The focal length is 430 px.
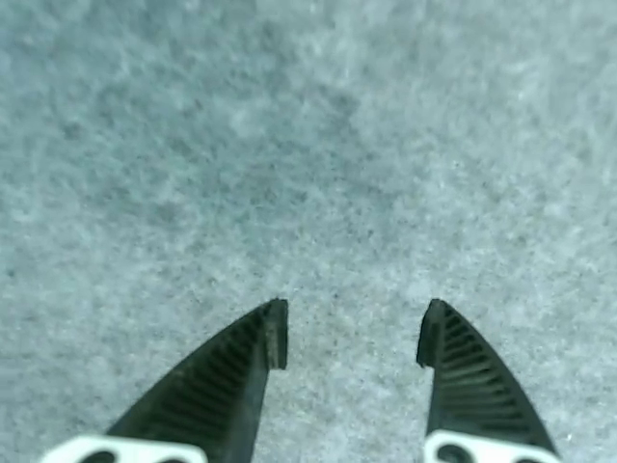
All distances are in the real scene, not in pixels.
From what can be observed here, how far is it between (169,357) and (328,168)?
0.083 meters

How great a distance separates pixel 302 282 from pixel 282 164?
38 millimetres

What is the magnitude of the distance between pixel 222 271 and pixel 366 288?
0.047 meters

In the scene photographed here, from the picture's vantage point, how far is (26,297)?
142 mm

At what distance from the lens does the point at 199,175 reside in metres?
0.133

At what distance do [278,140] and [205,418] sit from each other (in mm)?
79

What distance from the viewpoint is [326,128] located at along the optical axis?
0.130 m

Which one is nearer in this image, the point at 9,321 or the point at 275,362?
the point at 275,362

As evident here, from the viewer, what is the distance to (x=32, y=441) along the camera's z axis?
0.502 ft

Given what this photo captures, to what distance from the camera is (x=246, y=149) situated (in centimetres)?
13.1

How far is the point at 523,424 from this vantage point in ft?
0.269

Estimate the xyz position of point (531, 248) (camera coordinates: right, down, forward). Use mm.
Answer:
(67, 5, 140)

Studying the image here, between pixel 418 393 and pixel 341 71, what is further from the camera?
pixel 418 393

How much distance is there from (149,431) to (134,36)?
4.13 inches

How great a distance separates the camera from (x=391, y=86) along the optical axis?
12.8 cm

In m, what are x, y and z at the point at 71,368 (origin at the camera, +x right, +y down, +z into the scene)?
(-0.084, 0.046, 0.147)

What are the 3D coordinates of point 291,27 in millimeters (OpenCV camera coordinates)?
(-8, -58, 124)

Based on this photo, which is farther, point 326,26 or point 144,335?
point 144,335

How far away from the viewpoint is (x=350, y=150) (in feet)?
0.432

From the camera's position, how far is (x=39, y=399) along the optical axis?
150mm
